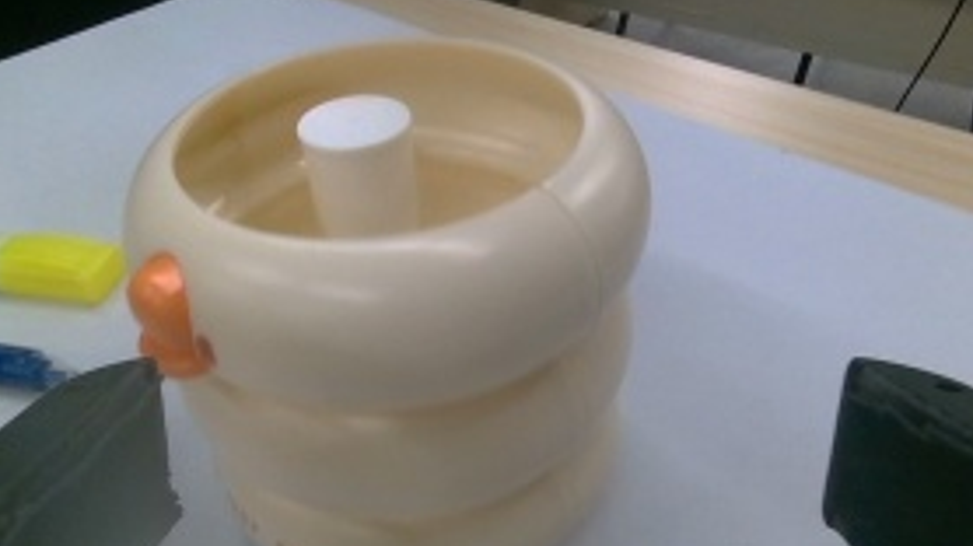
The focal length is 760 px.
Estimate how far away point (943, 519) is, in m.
0.078
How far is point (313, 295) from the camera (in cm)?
11.7
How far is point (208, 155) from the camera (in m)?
0.159
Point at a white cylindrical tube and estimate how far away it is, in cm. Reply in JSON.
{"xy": [351, 127], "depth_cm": 15.9}
